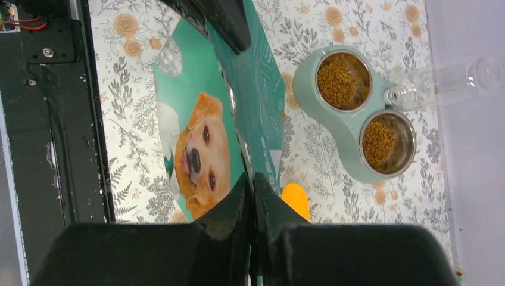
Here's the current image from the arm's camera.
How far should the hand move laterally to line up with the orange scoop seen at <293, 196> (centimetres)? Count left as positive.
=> -7.0
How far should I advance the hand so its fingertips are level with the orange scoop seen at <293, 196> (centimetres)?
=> 14.5
